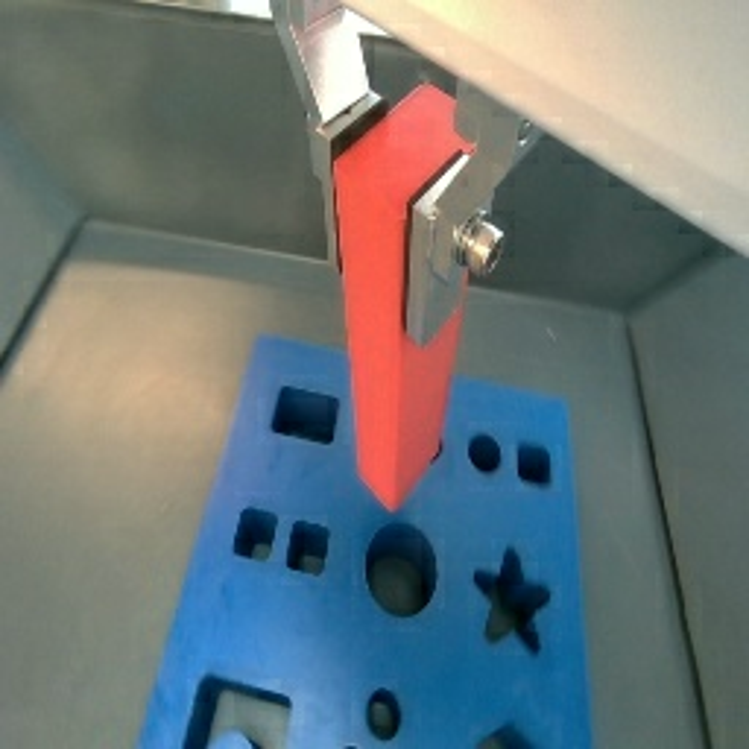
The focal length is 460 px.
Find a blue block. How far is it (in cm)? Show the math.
Position in the image: (472, 636)
Edges: (197, 544), (577, 544)
Apparent size = 577 − 197 = 380 px
Physical size ≈ 23.3 cm
Depth = focal length × physical size ÷ apparent size = 460 × 23.3 ÷ 380 = 28.2 cm
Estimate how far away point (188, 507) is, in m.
0.334
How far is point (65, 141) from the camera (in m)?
0.412
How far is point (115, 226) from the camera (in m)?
0.454
